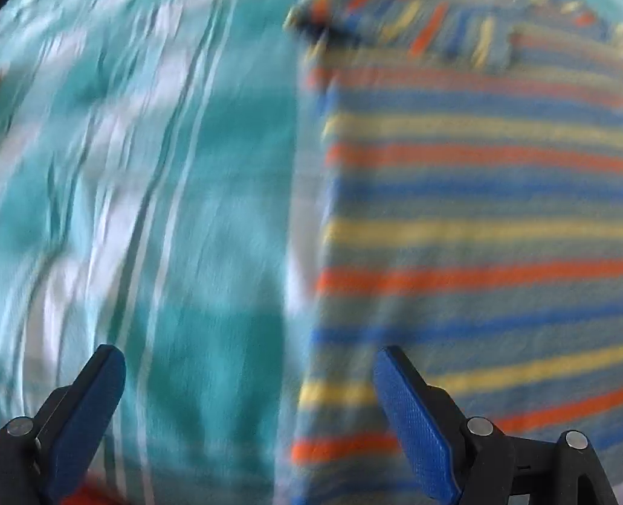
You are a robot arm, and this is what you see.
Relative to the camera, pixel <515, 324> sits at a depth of 16.6 cm.
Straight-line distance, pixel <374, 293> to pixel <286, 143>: 11.4 cm.
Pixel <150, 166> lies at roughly 23.2 cm from the camera.
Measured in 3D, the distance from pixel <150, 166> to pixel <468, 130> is 21.5 cm.
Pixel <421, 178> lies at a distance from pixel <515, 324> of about 9.7 cm.
